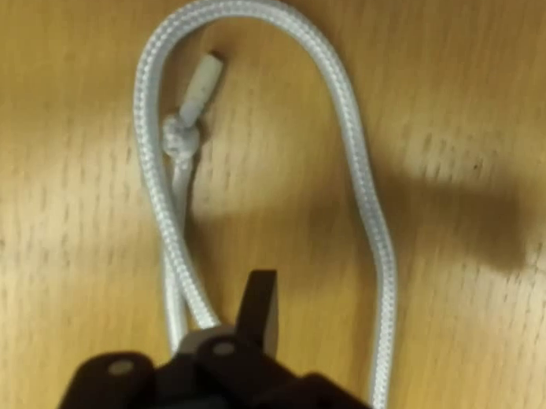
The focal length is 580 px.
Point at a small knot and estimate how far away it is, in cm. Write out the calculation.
Position in the image: (181, 136)
Edges: (181, 119), (181, 159)
Apparent size = 159 − 119 = 40 px
Physical size ≈ 1.1 cm
Distance from the camera = focal length × physical size / apparent size = 580 × 1.1 / 40 = 15.9 cm
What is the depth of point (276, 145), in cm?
17.1
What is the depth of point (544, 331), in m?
0.193
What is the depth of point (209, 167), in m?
0.172
